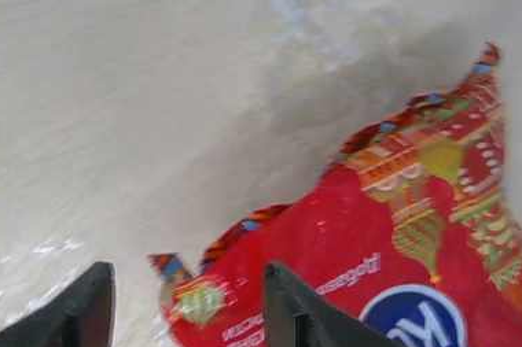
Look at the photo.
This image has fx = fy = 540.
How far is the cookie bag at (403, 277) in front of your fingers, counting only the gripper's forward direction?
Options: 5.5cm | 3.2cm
3.2cm

